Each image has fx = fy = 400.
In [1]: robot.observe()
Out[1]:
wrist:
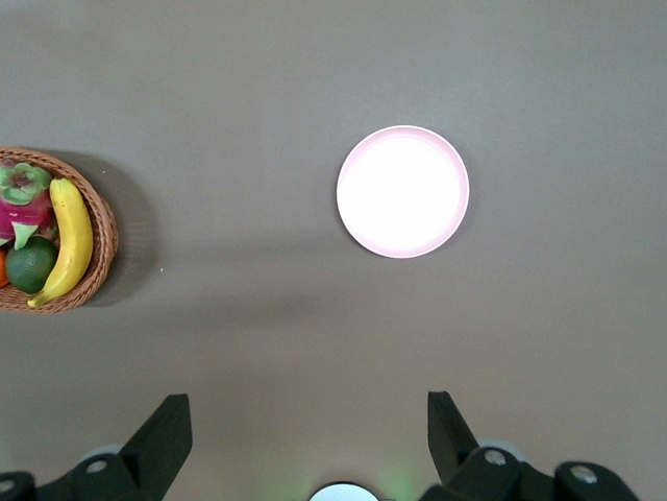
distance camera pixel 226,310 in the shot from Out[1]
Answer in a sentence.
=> Pixel 226,310 in the shot from Out[1] sits about 676 millimetres away.
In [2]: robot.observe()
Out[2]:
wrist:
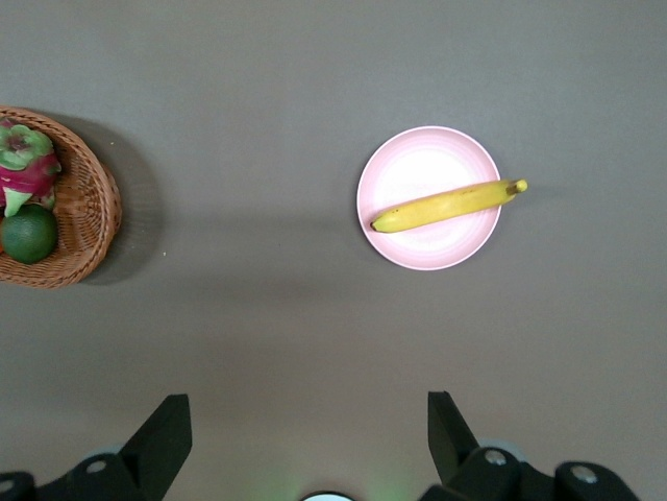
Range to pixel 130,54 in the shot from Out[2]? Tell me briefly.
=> Close to 568 millimetres.
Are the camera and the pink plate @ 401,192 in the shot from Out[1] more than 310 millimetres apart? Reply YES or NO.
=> YES
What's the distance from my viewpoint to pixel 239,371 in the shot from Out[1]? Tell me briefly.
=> The depth is 696 millimetres.
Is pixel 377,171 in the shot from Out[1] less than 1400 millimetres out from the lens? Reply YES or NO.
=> YES
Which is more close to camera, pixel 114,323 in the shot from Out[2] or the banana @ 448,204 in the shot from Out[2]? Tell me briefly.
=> Looks like the banana @ 448,204 in the shot from Out[2].
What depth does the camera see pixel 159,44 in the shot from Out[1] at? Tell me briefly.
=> 603 millimetres from the camera.
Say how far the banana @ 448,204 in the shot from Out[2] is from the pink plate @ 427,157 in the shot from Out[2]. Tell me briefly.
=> Best guess: 74 millimetres.
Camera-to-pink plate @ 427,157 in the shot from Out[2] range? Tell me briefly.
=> It's roughly 558 millimetres from the lens.
